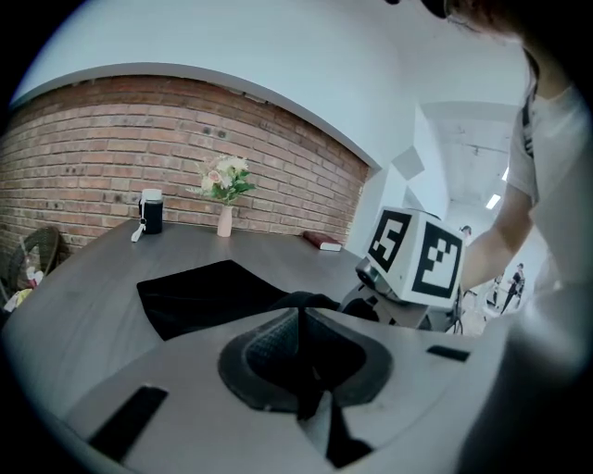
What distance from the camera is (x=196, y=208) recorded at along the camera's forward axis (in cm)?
57.4

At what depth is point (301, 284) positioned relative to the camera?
0.38 m

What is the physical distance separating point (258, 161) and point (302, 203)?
0.35 meters

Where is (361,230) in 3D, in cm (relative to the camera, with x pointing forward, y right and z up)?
(108.0, 52.2, 5.9)

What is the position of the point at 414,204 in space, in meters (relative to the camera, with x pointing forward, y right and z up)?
(1.524, 1.562, 0.445)

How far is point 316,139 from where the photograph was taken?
75.0 cm

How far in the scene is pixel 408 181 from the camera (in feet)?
3.63

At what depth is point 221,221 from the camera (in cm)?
54.0

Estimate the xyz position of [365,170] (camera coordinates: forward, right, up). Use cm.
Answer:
(104.1, 56.8, 56.1)

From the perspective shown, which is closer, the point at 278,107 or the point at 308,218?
the point at 278,107

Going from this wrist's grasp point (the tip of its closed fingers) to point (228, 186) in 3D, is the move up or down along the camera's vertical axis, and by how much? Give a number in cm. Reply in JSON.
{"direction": "up", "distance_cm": 23.5}

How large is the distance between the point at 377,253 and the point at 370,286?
0.04m

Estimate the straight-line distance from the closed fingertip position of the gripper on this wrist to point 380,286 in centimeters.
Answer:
7.6

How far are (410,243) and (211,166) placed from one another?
54.6 cm

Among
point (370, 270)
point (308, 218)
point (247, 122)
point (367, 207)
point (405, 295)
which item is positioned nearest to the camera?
point (405, 295)

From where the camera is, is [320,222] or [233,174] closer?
[233,174]

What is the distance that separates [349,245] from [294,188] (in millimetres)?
702

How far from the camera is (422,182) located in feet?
4.40

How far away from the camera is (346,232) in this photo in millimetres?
1157

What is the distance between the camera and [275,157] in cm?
68.2

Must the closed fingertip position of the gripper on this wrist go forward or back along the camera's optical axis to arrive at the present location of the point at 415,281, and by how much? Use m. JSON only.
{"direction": "back", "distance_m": 0.034}

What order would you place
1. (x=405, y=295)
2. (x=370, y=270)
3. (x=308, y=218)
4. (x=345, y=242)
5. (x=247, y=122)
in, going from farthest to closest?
1. (x=345, y=242)
2. (x=308, y=218)
3. (x=247, y=122)
4. (x=370, y=270)
5. (x=405, y=295)

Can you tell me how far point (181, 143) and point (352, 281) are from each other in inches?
36.30

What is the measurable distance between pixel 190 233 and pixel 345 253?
798 millimetres

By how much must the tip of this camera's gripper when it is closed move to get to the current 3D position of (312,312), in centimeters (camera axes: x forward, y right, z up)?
(-1.3, 0.3, -0.3)

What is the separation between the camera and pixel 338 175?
0.92 m

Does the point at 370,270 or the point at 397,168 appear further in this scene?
the point at 397,168
